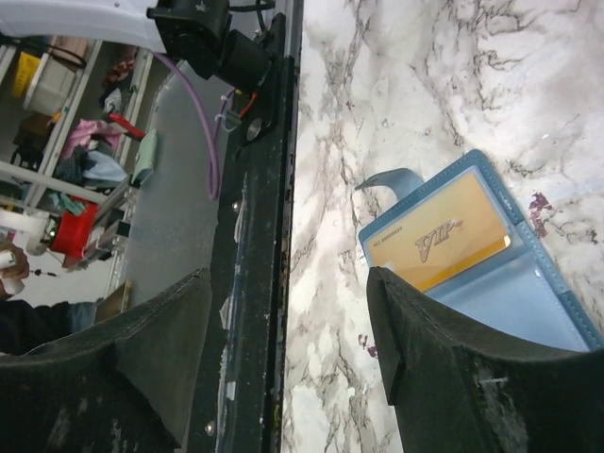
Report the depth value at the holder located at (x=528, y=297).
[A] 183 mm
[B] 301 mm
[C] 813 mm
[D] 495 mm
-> A
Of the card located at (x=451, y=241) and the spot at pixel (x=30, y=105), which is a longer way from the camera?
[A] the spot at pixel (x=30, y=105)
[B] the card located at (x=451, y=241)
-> A
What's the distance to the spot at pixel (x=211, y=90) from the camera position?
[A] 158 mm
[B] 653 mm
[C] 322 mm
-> B
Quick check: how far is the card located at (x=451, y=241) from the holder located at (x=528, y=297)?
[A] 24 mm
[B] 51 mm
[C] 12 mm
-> B
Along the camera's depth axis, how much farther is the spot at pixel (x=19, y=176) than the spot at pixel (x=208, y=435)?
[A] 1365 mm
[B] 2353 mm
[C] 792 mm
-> A
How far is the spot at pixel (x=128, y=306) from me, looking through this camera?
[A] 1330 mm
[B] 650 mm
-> B
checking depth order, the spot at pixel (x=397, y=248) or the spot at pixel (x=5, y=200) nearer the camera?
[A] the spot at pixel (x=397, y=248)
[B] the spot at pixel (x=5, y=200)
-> A
